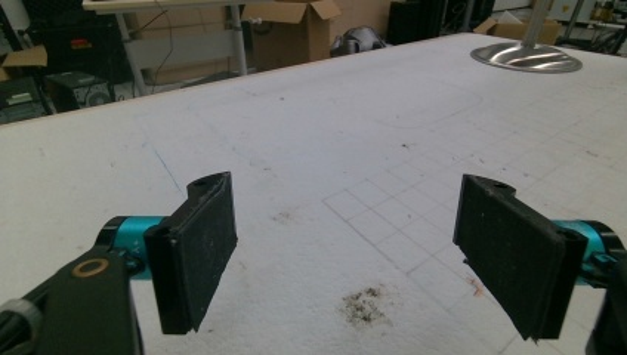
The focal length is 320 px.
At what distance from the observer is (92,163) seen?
9.81 inches

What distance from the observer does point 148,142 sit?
0.909 feet

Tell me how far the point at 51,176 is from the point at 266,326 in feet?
0.685

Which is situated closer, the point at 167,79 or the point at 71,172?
the point at 71,172

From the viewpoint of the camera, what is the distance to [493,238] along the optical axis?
0.087 meters

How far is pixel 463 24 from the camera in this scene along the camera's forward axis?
3.120 meters

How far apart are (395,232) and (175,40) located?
75.41 inches

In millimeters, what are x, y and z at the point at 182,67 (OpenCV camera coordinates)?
(-925, -779, 2255)

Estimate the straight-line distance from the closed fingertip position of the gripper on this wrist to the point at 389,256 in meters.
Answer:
0.072

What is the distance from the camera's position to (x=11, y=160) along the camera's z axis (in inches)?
10.03

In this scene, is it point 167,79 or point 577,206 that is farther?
point 167,79

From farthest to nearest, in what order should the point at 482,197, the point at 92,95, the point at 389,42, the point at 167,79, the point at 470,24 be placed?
the point at 470,24
the point at 389,42
the point at 167,79
the point at 92,95
the point at 482,197

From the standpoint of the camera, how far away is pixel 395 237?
0.591 ft

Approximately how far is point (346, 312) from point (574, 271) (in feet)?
0.315

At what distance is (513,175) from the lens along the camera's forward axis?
0.755ft

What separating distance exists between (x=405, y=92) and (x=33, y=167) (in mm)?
357

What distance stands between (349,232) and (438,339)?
7.0 cm

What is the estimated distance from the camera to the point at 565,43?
306.5cm

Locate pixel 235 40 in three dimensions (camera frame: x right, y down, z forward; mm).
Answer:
(-452, -796, 1859)

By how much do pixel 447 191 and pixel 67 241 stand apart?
23.3 centimetres

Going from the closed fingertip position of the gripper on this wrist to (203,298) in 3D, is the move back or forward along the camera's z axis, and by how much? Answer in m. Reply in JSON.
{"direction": "back", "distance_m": 0.037}

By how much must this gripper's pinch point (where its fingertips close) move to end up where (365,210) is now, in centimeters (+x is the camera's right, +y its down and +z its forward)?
(2.3, 1.3, 8.6)

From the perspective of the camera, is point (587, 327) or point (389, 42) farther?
point (389, 42)

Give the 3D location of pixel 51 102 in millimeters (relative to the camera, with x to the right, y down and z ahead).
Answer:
(-1160, -331, 1405)

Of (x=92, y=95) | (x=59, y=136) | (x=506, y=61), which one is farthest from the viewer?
(x=92, y=95)

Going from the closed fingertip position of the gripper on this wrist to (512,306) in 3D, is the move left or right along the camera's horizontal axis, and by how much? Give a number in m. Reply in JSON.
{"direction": "right", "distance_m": 0.039}

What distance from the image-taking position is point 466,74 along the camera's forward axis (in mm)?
428
